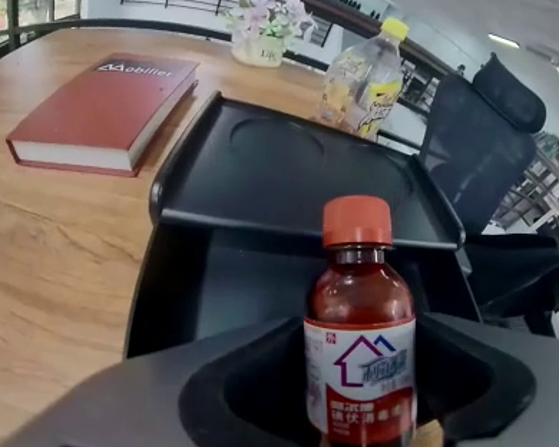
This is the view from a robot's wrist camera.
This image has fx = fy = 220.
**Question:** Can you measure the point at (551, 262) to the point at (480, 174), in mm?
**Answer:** 470

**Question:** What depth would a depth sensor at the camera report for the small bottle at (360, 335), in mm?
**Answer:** 65

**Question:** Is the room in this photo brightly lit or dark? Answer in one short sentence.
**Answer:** The room is brightly lit.

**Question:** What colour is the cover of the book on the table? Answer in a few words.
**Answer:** Dark red

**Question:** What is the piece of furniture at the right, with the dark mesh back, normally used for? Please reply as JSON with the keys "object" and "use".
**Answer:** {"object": "office chair", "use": "sitting on, usually while working at a desk"}

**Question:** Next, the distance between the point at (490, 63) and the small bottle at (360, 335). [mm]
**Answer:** 837

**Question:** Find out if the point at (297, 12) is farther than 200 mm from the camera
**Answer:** Yes.

